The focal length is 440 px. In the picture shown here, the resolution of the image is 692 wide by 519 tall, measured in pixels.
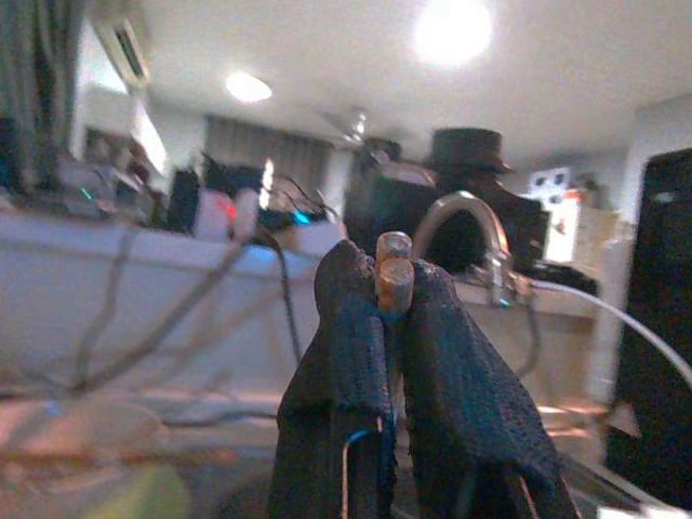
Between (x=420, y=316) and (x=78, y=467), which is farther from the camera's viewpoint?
(x=78, y=467)

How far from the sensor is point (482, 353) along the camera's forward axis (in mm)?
70

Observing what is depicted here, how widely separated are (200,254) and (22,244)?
181 mm

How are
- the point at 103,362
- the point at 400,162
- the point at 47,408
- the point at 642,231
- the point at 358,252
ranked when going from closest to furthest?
the point at 358,252 < the point at 47,408 < the point at 103,362 < the point at 642,231 < the point at 400,162

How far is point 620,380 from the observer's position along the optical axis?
586mm

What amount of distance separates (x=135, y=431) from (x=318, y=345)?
387mm

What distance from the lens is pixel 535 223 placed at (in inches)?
29.47

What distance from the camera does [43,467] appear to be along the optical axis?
1.116 ft

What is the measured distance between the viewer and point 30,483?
0.284 metres

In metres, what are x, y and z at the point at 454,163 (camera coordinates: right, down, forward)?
(0.188, -0.179, 0.775)

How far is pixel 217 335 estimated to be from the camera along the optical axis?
0.528m

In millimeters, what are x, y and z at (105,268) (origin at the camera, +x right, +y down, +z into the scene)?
(-273, 5, 483)

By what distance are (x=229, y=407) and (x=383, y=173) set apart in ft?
1.390

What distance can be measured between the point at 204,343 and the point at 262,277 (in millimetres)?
104

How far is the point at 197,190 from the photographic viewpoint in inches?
22.22

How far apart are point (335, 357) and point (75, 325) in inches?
20.02

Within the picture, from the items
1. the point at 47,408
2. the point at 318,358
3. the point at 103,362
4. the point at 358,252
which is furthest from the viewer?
the point at 103,362

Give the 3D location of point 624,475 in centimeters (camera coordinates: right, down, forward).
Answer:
(36.2, 27.7, 56.9)

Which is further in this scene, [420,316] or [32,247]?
[32,247]

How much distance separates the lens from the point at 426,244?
543 millimetres

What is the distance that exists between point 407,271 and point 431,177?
0.708 meters

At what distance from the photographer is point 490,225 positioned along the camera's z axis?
42.3 centimetres

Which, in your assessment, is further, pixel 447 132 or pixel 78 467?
pixel 447 132
